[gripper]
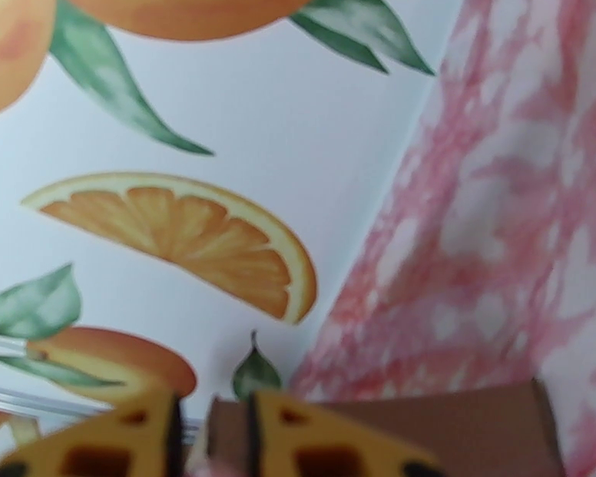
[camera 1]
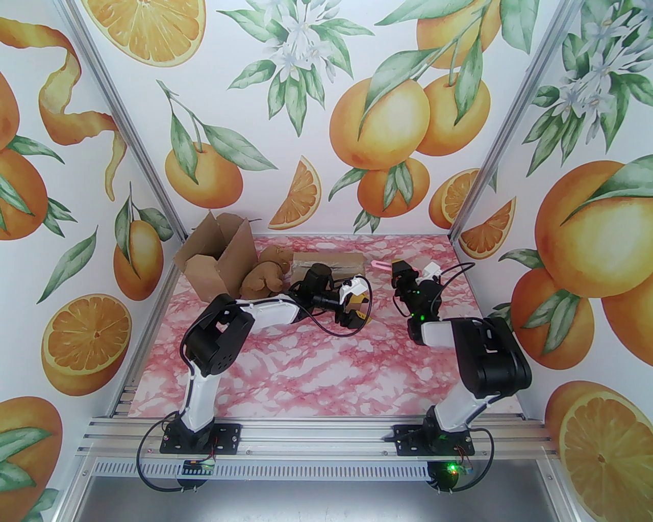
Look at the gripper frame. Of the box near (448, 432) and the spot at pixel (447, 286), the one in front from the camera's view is the box near (448, 432).
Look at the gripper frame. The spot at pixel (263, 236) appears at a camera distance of 54.1 centimetres.
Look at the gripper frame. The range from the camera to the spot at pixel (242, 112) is 42.4 centimetres.
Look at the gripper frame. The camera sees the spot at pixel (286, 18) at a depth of 36.3 centimetres.
